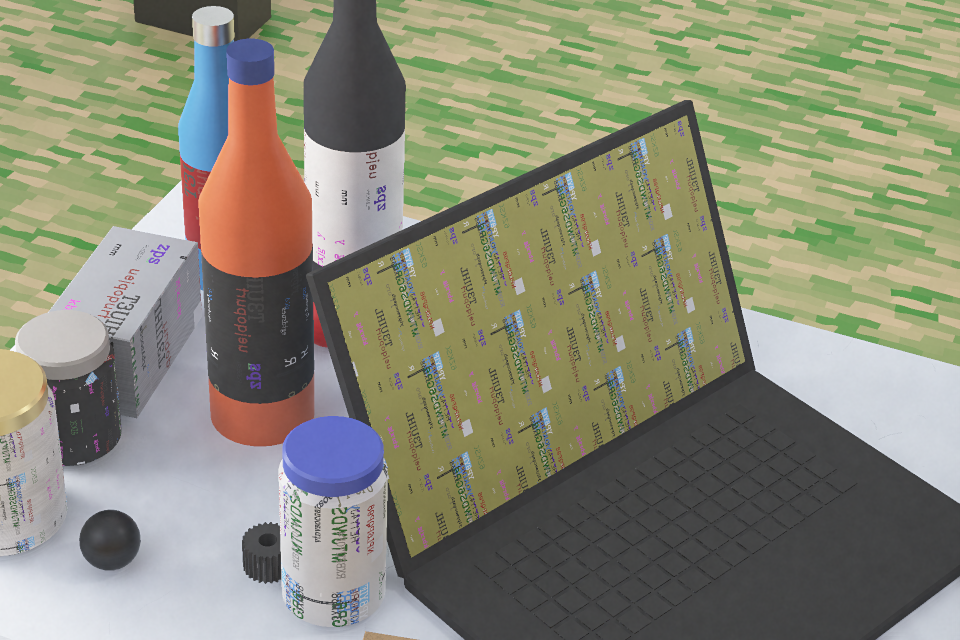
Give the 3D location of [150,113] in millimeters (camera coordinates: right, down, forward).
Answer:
(-590, -370, 3359)

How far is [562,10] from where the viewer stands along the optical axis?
373.8 centimetres

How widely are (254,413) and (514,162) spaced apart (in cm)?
199.9

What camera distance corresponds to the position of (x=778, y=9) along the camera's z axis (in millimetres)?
3782

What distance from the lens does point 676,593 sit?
4.026ft

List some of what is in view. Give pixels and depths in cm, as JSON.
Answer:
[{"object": "gear", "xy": [262, 553], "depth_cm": 122.5}]

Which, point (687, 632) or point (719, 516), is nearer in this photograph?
point (687, 632)

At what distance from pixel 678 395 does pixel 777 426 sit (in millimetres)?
75

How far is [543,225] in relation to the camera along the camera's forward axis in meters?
1.28

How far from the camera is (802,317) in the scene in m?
2.96

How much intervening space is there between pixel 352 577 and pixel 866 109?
2500 mm

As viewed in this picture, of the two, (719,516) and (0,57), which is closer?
(719,516)

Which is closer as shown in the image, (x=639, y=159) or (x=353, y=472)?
(x=353, y=472)

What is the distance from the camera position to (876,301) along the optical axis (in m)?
3.00

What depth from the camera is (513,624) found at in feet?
3.94

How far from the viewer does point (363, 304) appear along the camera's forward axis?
1.19 meters

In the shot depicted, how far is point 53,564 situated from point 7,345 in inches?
64.38

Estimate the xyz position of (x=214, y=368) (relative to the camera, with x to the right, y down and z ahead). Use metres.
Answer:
(-0.187, 0.034, 1.319)
